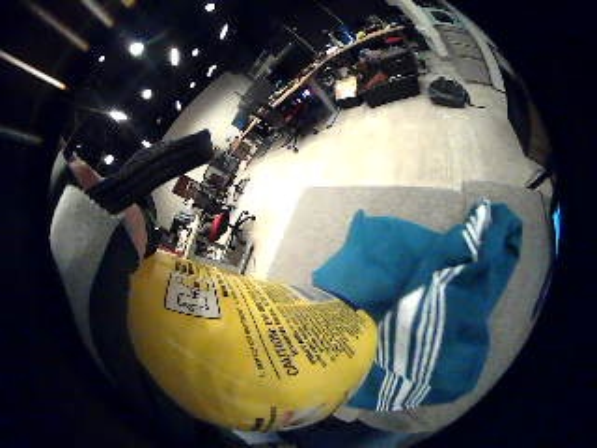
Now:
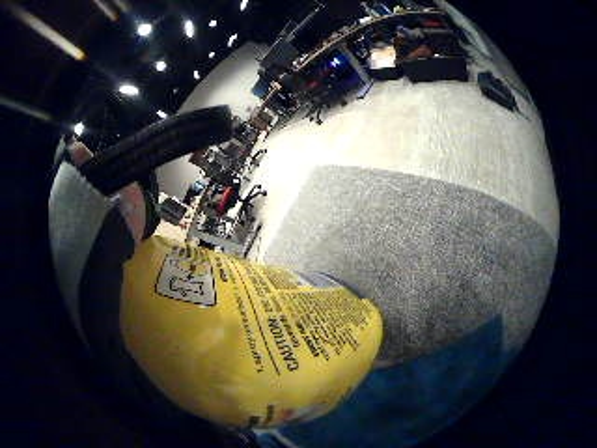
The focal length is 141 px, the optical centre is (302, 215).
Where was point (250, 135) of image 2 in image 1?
[232, 164]
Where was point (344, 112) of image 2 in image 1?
[317, 140]
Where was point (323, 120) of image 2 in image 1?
[299, 148]
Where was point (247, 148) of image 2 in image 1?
[230, 177]
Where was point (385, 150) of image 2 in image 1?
[351, 169]
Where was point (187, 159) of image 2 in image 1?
[171, 191]
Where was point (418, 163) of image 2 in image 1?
[377, 175]
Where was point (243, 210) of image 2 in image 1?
[233, 235]
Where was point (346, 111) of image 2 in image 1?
[318, 139]
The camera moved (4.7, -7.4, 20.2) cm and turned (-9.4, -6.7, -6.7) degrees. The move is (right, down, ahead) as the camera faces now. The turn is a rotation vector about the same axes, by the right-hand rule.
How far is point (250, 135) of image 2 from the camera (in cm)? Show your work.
Match in image 1: (232, 164)
Lens distortion: too large to triangulate
Depth by eye ~ 396.6 cm
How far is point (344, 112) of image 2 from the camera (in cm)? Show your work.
Match in image 1: (317, 140)
Lens distortion: too large to triangulate
Depth by eye ~ 131.6 cm
